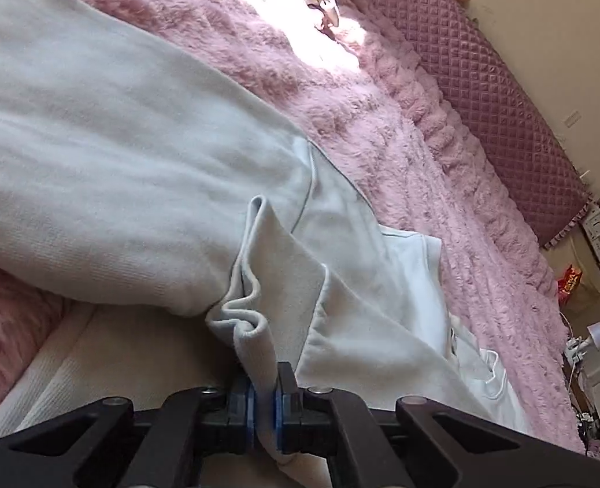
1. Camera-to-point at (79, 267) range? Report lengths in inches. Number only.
4.2
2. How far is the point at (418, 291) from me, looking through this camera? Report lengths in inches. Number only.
13.2
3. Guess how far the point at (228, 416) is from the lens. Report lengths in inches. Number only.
3.9
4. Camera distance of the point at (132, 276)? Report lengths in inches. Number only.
4.6
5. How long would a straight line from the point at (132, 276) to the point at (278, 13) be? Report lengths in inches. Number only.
29.5
